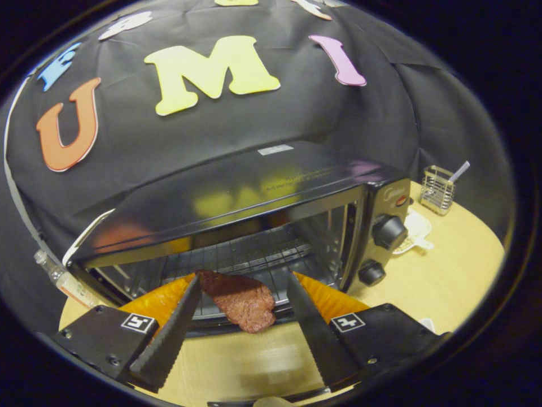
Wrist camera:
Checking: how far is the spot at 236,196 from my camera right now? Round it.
The depth is 0.13 m.

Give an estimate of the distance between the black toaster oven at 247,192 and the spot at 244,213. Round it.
0.03 m or so.

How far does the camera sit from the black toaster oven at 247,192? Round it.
0.14 m.

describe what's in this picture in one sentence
A two-jawed gripper is at a brown piece of food in front of a black toaster oven on a light table, with colorful letters on a black cloth backdrop.

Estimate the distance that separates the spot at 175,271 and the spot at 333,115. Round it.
Around 0.62 m, point to point.

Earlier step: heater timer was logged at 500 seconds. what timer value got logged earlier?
The heater timer was logged at 500 seconds.

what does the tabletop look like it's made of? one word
Wood

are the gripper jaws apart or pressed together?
The gripper jaws are apart.

